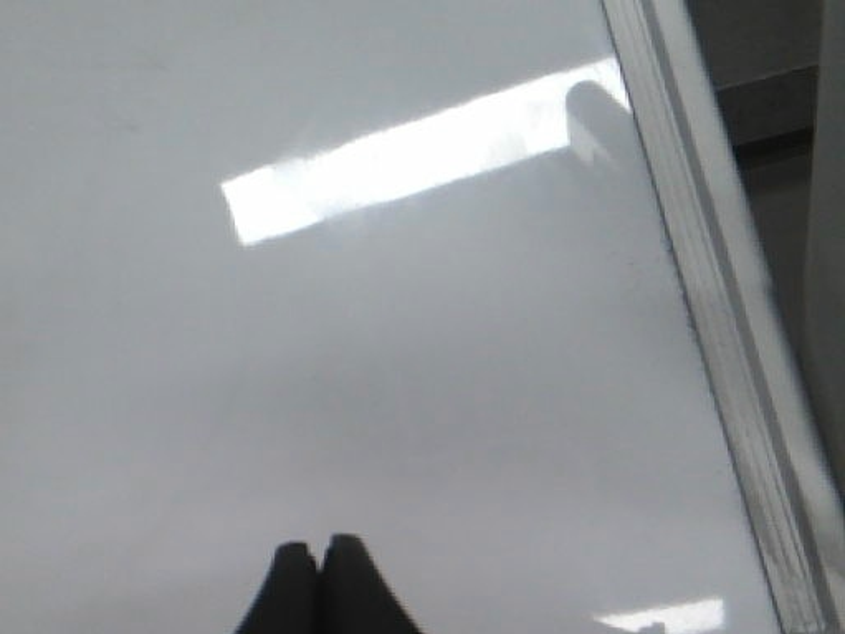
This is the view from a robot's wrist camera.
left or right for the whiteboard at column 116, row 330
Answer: left
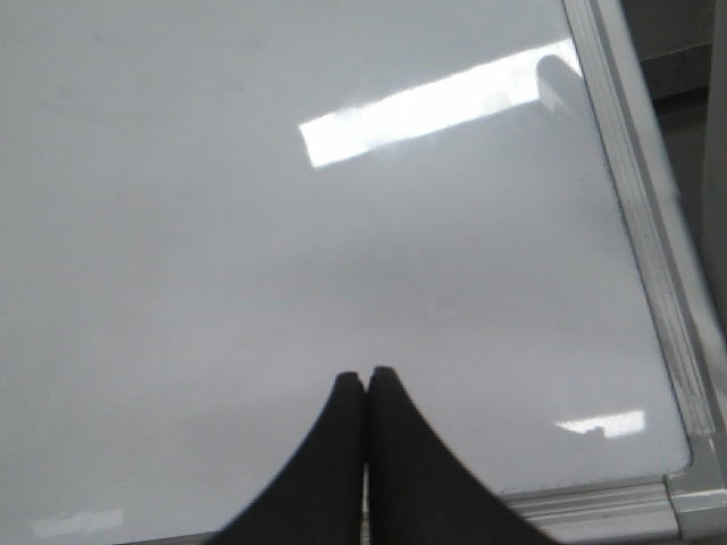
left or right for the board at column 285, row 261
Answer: left
